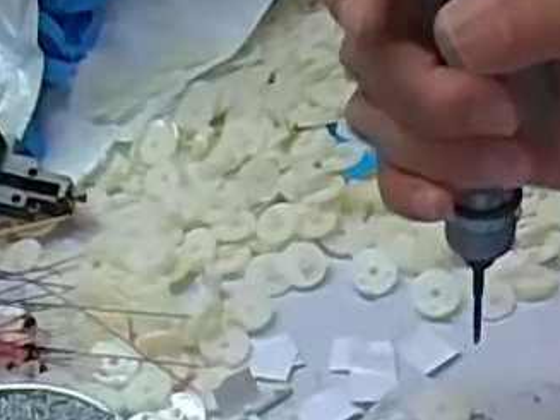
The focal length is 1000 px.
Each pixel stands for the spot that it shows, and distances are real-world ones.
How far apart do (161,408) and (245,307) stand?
71 millimetres

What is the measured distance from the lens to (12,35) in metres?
0.550

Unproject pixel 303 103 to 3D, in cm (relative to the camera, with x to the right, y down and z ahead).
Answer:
(1.3, -5.9, 56.3)

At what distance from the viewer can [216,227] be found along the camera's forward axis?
52.0cm

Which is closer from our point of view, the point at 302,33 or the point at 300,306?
the point at 300,306

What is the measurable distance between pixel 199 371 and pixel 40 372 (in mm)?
72

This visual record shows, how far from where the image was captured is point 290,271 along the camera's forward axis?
1.631 ft

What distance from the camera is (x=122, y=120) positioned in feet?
1.905

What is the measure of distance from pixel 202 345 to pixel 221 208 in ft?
0.303

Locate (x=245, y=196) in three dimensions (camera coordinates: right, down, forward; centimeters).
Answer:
(-1.8, -0.7, 53.0)

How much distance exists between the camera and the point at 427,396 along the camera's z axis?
0.432 meters

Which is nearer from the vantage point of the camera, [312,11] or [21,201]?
[21,201]

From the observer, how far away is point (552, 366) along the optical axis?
0.445 m

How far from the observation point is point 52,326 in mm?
468

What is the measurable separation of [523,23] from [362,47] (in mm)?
39

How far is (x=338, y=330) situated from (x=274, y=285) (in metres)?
0.042

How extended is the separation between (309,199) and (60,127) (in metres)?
0.155

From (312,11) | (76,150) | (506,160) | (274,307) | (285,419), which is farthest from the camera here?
(312,11)

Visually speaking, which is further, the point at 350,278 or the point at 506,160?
the point at 350,278

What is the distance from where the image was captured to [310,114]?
0.557 meters

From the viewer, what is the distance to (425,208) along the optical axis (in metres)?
0.273

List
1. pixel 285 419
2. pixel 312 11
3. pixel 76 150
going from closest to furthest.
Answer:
1. pixel 285 419
2. pixel 76 150
3. pixel 312 11

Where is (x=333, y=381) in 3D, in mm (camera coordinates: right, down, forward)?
(24, 77, 446)
